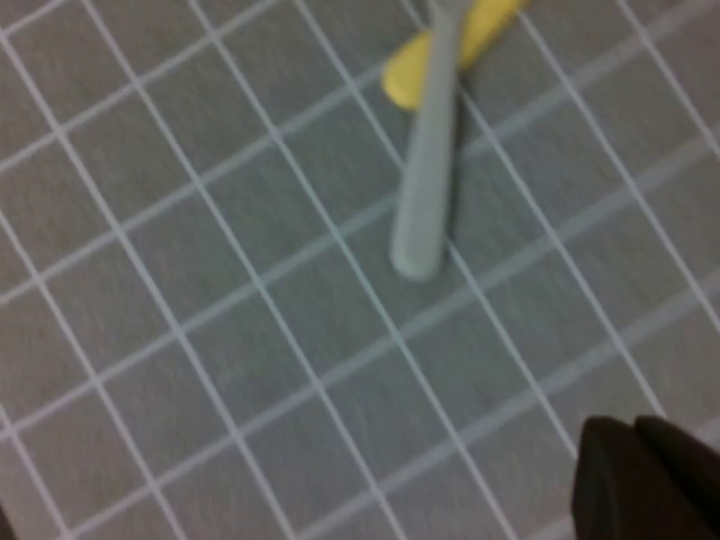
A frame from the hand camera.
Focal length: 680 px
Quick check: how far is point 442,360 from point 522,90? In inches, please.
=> around 4.7 inches
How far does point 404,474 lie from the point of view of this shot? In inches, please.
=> around 11.1 inches
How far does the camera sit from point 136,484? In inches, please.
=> around 11.0 inches
